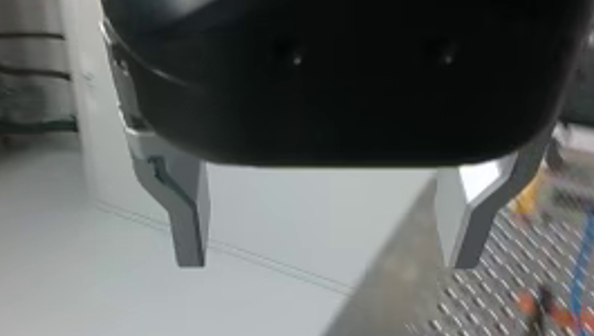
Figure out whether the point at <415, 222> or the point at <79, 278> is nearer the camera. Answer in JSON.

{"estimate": "point at <415, 222>"}

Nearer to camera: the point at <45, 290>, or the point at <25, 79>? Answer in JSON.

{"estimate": "point at <45, 290>"}

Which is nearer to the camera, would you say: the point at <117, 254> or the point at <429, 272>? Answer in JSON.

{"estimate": "point at <429, 272>"}

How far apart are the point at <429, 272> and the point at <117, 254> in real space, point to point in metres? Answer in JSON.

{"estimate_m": 1.26}

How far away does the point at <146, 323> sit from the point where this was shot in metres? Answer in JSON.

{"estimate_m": 1.45}

